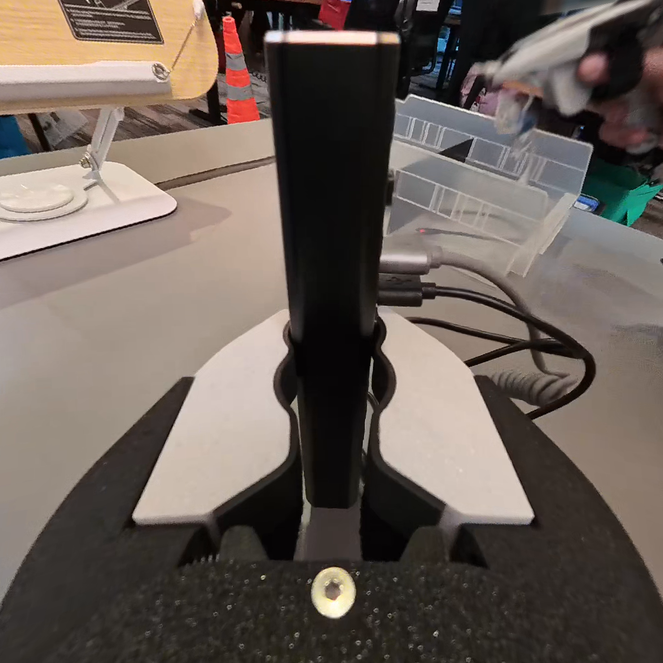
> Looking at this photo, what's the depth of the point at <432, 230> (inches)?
I'd estimate 14.6 in.
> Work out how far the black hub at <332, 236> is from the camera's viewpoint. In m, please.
Roughly 0.083 m.
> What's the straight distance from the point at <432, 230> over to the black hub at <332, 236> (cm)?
Close to 31.6 cm.
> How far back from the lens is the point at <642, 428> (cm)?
25.0 cm from the camera.
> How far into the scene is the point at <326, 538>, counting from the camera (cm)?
The depth is 18.0 cm.
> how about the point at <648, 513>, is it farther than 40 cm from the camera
No
